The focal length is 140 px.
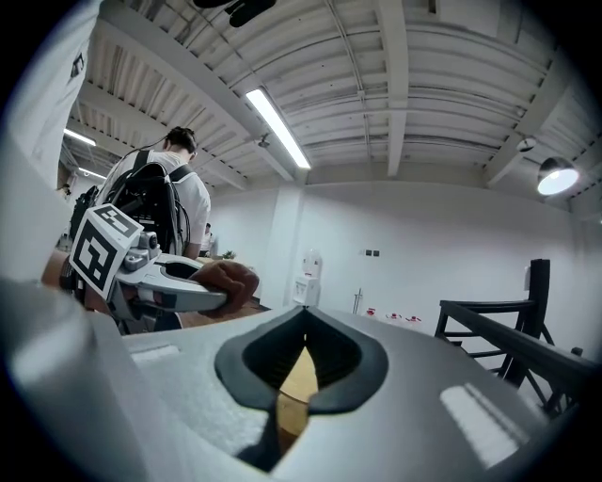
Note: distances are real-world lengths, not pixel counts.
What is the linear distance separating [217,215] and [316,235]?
10.307 feet

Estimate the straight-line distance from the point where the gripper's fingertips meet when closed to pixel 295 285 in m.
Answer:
2.117

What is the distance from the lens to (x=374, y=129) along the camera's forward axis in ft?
4.724

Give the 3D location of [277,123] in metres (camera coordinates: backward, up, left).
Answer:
(-1.089, 1.054, 0.253)

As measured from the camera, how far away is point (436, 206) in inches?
62.43

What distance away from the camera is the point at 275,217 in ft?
8.365

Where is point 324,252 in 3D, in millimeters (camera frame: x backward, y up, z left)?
(-2235, -228, -311)

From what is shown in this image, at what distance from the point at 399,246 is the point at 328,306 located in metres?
1.374

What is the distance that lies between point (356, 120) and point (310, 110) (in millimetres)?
550

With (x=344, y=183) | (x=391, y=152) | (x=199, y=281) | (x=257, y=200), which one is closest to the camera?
(x=199, y=281)

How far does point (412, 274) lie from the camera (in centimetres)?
164.2

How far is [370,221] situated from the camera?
2017 millimetres

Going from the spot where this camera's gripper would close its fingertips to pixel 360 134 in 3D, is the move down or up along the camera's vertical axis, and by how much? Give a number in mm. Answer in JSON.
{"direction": "up", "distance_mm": 1433}

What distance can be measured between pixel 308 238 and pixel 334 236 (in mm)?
430

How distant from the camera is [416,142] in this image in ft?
4.562

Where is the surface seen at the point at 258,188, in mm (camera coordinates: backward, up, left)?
(-3156, 1171, 1111)

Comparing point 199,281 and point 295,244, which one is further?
point 295,244

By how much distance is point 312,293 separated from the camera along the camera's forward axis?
80.72 inches

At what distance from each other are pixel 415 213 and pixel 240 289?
2.324 m

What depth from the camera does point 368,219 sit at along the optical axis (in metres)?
2.030

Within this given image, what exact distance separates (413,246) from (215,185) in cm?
528.6

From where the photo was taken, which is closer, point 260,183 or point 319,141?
point 319,141

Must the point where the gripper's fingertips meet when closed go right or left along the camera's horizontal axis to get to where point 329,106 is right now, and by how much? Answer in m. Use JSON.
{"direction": "right", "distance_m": 0.280}

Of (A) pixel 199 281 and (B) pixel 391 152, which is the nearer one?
(A) pixel 199 281

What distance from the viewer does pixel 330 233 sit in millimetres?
2240

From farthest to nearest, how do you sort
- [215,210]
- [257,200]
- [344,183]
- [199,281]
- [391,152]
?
1. [215,210]
2. [257,200]
3. [344,183]
4. [391,152]
5. [199,281]

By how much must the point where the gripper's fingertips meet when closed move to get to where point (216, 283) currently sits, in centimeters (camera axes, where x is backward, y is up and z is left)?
(-4.8, -0.3, 10.2)
